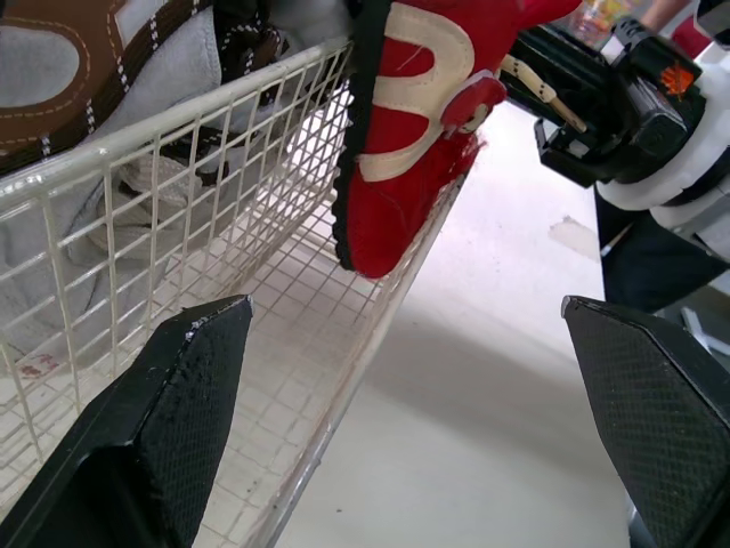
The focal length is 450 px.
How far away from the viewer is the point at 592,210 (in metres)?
0.50

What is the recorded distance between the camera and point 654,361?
69 millimetres

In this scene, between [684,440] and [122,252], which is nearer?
[684,440]

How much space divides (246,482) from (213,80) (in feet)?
0.50

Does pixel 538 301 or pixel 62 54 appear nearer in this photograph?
pixel 62 54

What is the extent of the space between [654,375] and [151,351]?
78mm

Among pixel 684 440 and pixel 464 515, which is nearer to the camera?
pixel 684 440

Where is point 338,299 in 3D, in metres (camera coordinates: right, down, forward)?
(-0.016, 0.015, 0.272)

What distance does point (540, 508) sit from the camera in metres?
0.22

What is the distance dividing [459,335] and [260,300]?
0.416 ft

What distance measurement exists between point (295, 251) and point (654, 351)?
0.776 feet

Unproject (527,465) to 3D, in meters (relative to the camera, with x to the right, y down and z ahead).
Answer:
(0.086, 0.100, 0.237)

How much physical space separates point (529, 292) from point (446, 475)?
0.588 ft

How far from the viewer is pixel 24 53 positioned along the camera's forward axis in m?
0.10

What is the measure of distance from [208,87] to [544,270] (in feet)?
1.09

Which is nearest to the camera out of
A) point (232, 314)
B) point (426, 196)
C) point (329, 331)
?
point (232, 314)

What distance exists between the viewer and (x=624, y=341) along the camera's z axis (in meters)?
0.08

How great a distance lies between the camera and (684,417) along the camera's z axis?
0.06 meters

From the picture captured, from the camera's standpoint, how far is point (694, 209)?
188mm

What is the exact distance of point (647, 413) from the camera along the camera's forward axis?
0.07 m

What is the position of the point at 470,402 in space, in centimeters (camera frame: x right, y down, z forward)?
(5.9, 7.2, 25.4)

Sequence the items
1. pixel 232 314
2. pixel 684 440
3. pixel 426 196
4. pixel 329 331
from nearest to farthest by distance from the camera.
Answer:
pixel 684 440 < pixel 232 314 < pixel 426 196 < pixel 329 331

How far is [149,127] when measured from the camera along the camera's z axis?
9.1 centimetres
